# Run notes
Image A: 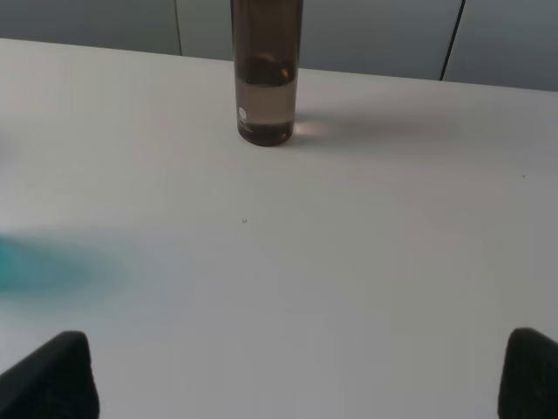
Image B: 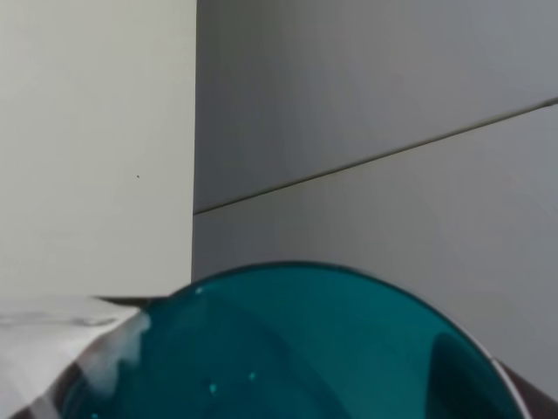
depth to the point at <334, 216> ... 0.421 meters.
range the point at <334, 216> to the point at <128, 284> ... 0.180 meters.
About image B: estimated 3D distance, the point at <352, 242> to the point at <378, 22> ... 0.179 meters.
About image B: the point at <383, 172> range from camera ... 0.405 meters.
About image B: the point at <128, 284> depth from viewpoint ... 0.300 meters.
